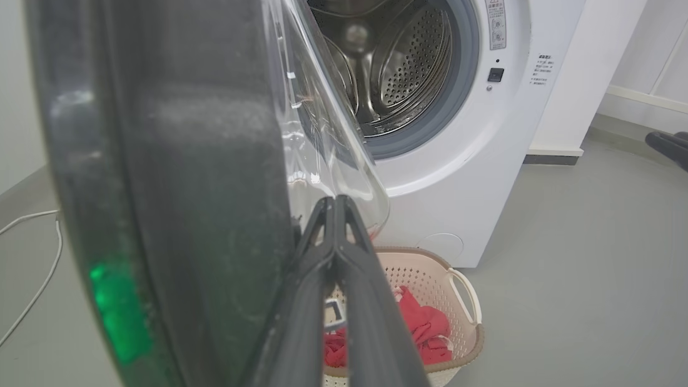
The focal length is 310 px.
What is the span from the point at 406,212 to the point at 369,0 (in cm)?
55.2

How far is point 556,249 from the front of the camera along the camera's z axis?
86.6cm

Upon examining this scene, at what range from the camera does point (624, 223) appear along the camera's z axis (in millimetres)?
971

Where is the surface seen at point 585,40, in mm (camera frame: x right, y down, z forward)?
(818, -518, 997)

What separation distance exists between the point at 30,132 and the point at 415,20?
1.235 m

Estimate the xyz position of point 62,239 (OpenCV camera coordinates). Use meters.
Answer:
(-0.776, 0.128, 0.815)

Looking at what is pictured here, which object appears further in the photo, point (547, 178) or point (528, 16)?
point (547, 178)

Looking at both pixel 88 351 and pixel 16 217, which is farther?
pixel 16 217

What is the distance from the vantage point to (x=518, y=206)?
1.029 meters

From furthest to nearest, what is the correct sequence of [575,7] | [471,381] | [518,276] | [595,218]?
[595,218]
[518,276]
[471,381]
[575,7]

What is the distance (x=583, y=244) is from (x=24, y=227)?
1.639m

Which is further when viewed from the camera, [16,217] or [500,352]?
[16,217]

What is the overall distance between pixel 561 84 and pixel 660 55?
2.446ft

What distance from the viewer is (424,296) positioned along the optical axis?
643mm

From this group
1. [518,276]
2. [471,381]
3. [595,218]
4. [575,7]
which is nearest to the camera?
[575,7]

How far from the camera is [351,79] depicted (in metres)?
0.870

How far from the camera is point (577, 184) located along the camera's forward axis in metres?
1.158

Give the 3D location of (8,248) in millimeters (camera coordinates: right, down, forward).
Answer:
(-912, 151, 784)

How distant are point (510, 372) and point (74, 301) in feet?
3.082

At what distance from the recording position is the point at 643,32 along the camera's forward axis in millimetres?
1297

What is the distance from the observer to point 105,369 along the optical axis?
21.83 inches

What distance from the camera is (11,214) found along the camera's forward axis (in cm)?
88.1

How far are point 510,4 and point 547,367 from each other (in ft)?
2.168
